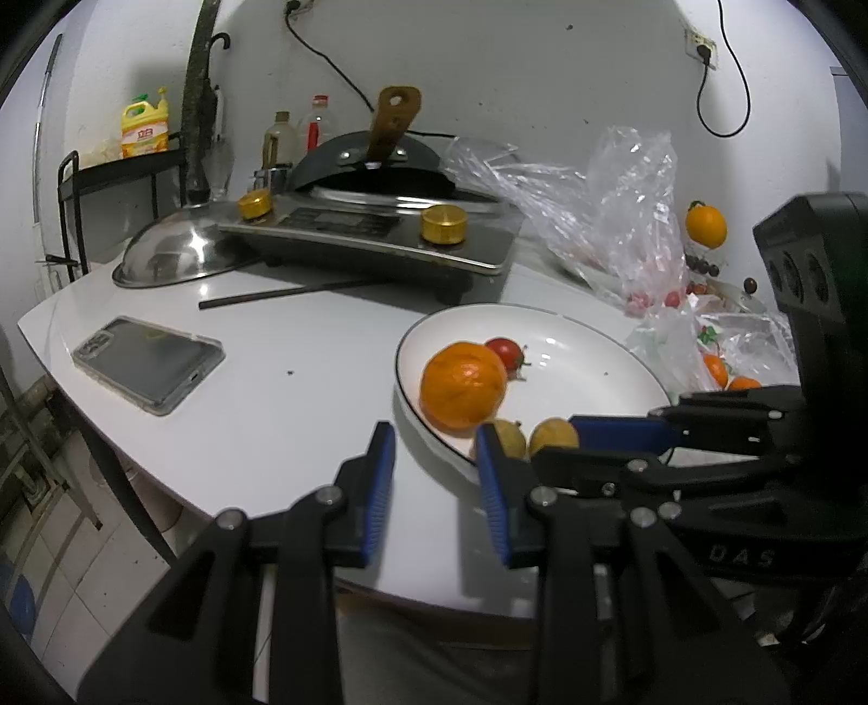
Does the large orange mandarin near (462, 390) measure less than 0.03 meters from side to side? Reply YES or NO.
NO.
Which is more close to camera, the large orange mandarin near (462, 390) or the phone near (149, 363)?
The large orange mandarin.
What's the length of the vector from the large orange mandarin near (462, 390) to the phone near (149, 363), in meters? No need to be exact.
Around 0.22 meters.
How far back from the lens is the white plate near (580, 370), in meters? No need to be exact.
Around 0.24 meters.
